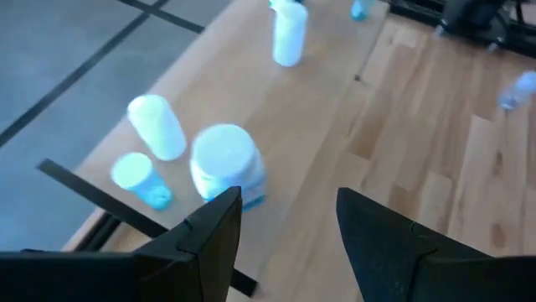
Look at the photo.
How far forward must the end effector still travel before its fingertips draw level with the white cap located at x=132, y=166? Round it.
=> 8 cm
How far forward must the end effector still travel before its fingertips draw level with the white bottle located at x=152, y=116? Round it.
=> 11 cm
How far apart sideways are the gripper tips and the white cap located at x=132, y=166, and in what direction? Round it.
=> left by 11 cm
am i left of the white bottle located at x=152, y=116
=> no
